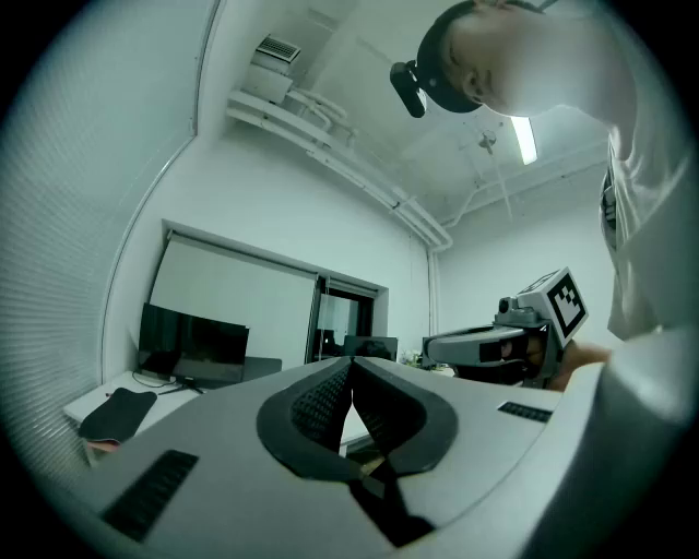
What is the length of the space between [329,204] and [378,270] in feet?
3.218

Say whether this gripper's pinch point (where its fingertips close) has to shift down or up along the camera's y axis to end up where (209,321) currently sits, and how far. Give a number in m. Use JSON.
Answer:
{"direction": "down", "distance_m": 0.197}

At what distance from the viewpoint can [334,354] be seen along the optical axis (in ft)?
5.940

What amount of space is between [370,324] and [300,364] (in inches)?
41.34

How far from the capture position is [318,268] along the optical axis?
156.8cm

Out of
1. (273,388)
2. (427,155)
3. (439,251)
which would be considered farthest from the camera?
(439,251)

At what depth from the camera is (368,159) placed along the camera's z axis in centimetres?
209.6

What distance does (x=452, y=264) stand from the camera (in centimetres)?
282.8

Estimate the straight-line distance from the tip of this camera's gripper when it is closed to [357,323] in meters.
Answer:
2.069

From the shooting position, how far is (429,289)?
2.817 m

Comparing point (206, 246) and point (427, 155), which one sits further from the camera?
point (427, 155)

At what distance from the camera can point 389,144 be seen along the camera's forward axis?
6.279ft

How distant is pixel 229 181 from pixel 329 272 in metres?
1.269

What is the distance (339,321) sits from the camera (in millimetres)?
1941

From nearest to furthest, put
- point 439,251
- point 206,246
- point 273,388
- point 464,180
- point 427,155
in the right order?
point 273,388, point 206,246, point 427,155, point 464,180, point 439,251

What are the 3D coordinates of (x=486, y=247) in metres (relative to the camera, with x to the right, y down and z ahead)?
(2.364, -0.549, 2.374)

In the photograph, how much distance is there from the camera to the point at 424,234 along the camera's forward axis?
8.929 feet

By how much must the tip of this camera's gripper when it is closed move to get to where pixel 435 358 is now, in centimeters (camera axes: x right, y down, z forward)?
(7.6, 2.6, 3.4)

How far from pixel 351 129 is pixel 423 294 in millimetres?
2567

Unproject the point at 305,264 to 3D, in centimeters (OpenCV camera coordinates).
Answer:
(-42.3, -13.1, 150.3)

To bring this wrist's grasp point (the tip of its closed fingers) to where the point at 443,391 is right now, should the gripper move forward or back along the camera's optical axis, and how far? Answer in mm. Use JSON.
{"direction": "back", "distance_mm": 57}

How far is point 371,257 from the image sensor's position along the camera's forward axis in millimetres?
2015

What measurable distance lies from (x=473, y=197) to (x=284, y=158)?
3.250 m

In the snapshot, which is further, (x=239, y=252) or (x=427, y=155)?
(x=427, y=155)

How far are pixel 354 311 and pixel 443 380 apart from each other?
6.837 ft

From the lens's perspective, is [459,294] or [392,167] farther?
[459,294]

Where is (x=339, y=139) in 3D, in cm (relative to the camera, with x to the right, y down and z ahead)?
(-13.6, -166.3, 161.7)
